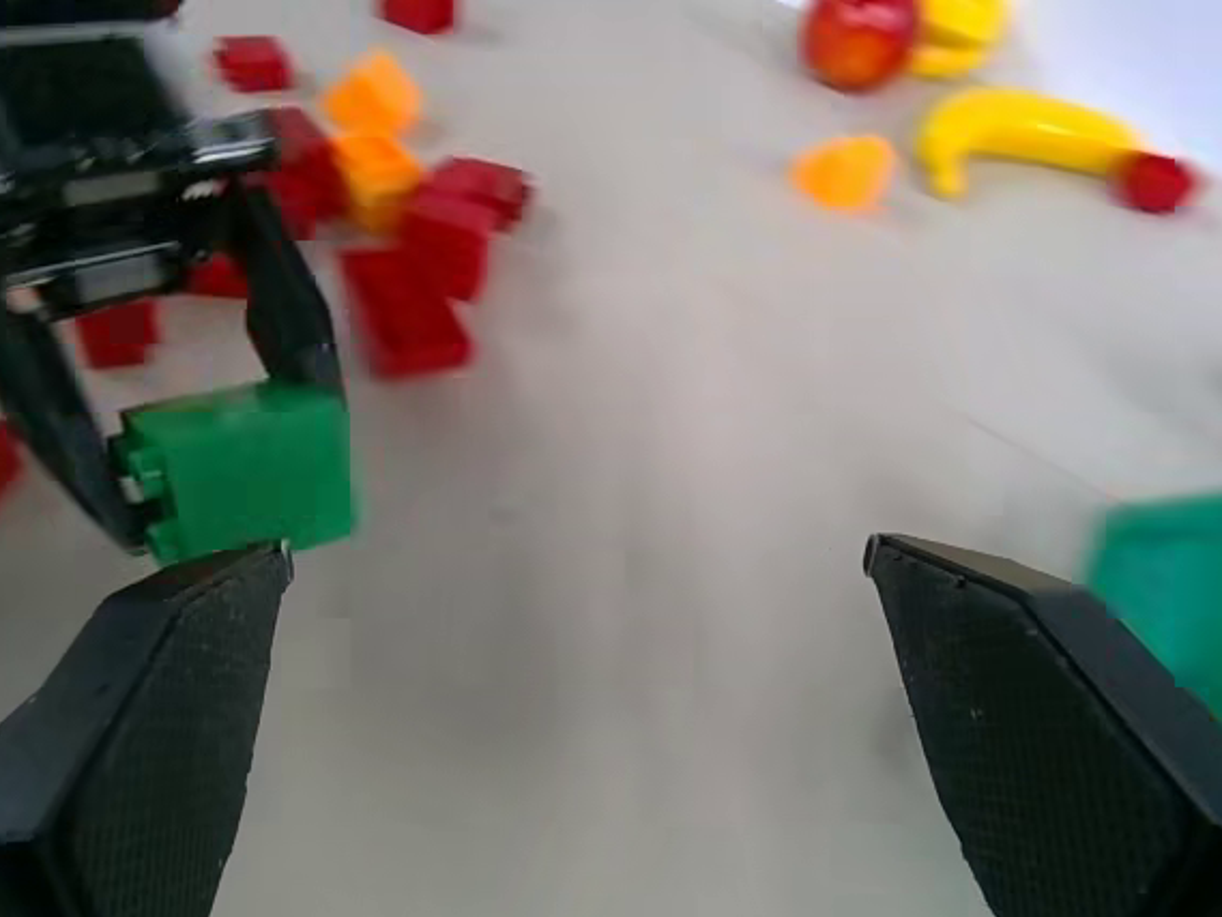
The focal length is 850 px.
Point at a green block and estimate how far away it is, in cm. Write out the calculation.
Location: (239, 467)
Edges: (135, 482), (348, 459)
Apparent size = sqrt((348 - 135)^2 + (482 - 459)^2) = 214 px
Real size: about 4.3 cm
Depth = focal length * real size / apparent size = 850 * 4.3 / 214 = 17.1 cm
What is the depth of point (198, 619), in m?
0.077
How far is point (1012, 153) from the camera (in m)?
0.502
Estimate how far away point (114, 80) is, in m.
0.177
